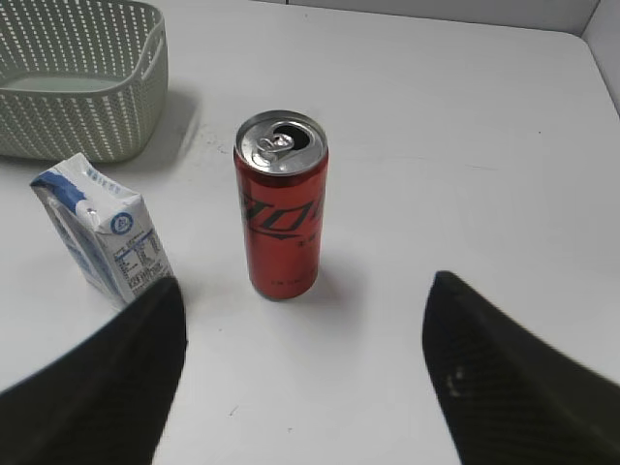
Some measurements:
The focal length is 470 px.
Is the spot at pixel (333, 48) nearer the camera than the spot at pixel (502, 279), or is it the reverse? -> the spot at pixel (502, 279)
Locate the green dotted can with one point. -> I don't see a green dotted can.
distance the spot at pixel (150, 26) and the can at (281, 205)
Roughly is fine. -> 31 cm
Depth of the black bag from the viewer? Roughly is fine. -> I can't find the black bag in this picture.
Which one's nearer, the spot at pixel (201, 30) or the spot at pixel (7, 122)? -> the spot at pixel (7, 122)
